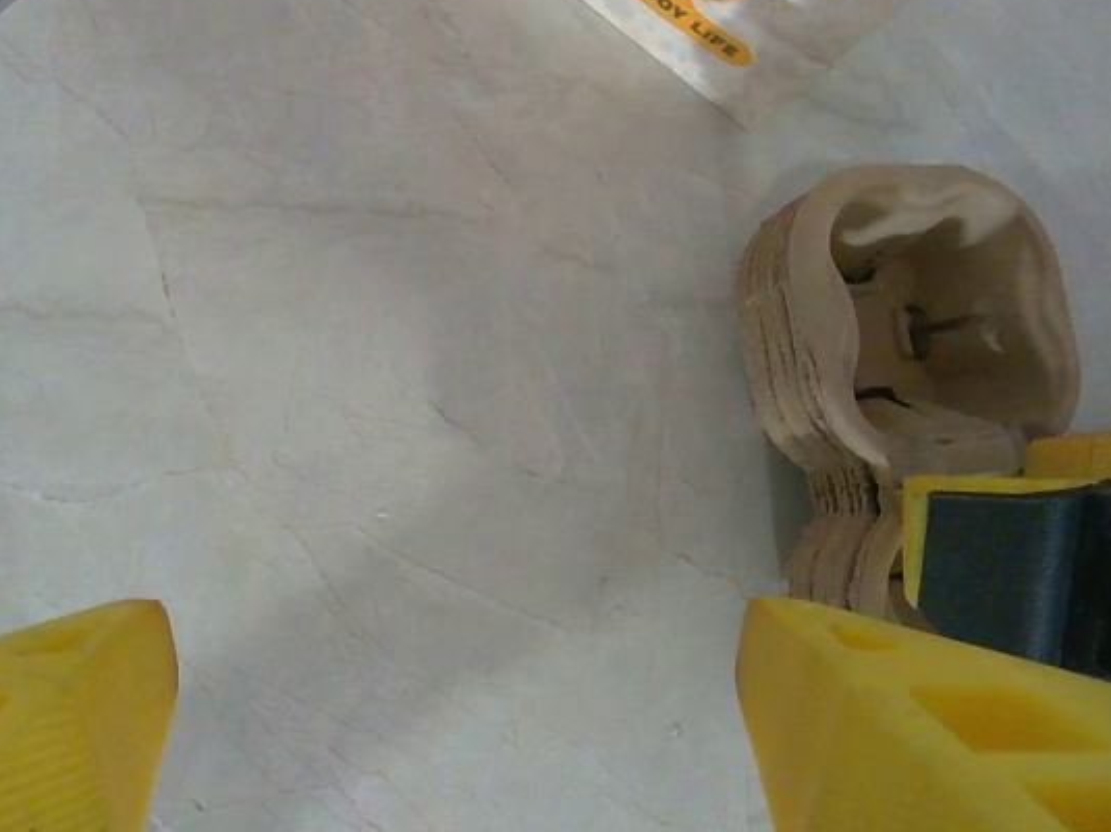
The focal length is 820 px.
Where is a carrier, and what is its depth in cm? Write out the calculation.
Location: (898, 337)
Edges: (761, 420), (1077, 356)
Apparent size = √((1077 - 761)² + (420 - 356)²) = 322 px
True size ≈ 11.4 cm
Distance = focal length × true size / apparent size = 820 × 11.4 / 322 = 29.0 cm
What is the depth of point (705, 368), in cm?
34.0
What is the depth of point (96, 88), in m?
0.318
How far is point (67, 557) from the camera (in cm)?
28.0
